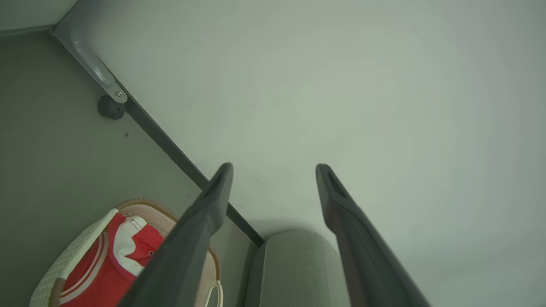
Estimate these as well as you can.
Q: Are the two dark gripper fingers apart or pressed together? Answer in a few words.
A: Apart (open)
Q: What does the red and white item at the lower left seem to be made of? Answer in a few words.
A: Fabric
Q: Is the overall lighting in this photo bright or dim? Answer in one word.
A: Dim
Q: how far apart the basket @ (140, 204) and the surface at (334, 37)
(in centimeters)
A: approx. 54.3 centimeters
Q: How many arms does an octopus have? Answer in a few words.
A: Eight arms
Q: So is the basket @ (140, 204) further from the camera than 80 centimeters, would you say? Answer yes or no.
A: no
